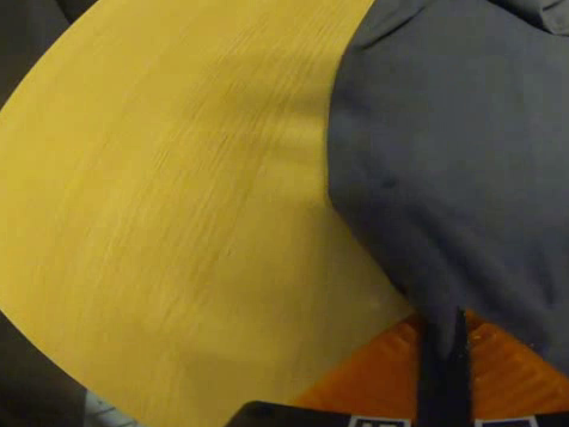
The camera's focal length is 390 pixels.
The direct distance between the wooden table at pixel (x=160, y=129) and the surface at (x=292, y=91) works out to 3.2 in.
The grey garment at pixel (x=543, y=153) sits 5.5 in from the camera.
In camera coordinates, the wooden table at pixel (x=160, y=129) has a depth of 8.4 in.
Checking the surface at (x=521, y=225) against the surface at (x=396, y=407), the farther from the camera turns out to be the surface at (x=521, y=225).
